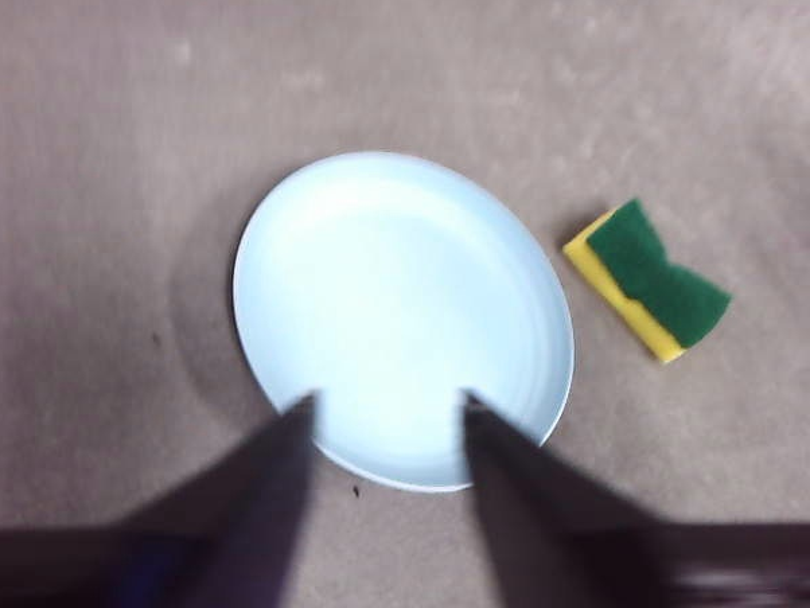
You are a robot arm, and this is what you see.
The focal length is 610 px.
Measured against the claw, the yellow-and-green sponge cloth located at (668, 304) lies right.
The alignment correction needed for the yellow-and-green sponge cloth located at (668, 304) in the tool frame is 188 millimeters right and 85 millimeters down.
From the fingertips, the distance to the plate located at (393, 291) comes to 232 millimeters.
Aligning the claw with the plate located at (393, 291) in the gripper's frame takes 2 millimeters right and 58 millimeters down.
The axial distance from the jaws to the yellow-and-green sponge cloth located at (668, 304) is 269 millimeters.
